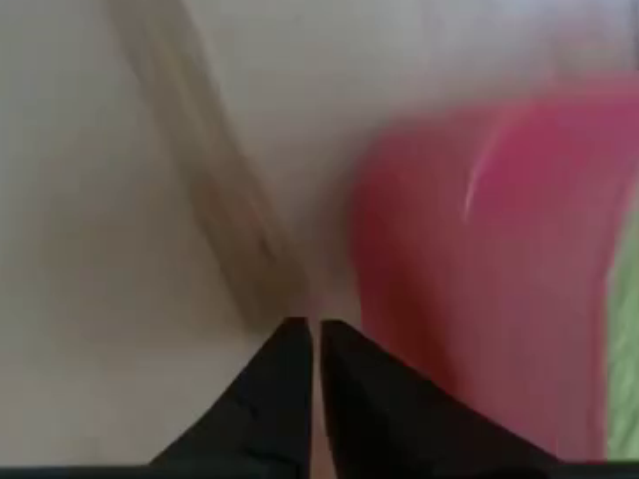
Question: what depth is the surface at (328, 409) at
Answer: 9.5 centimeters

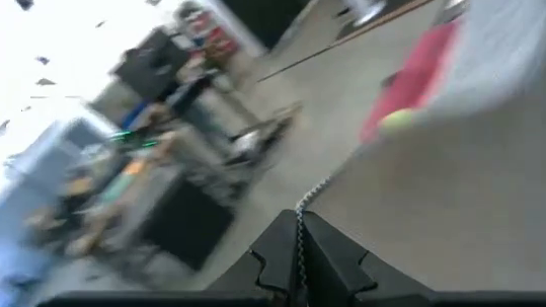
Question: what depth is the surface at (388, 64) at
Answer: 272.6 centimeters

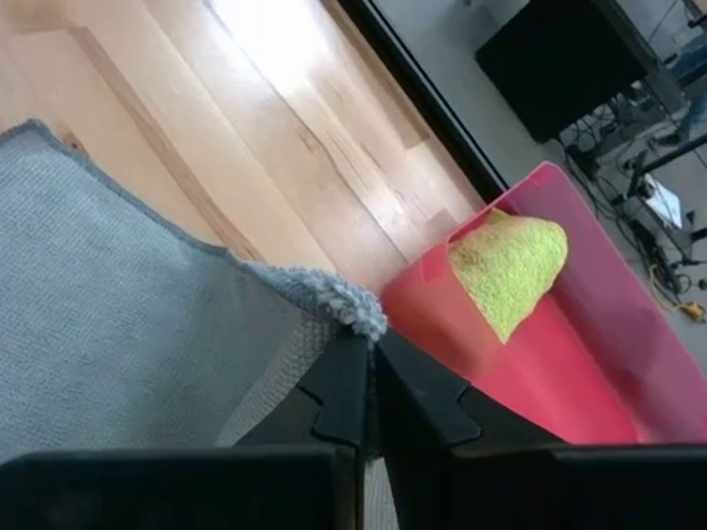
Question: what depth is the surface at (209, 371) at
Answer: 22.2 centimeters

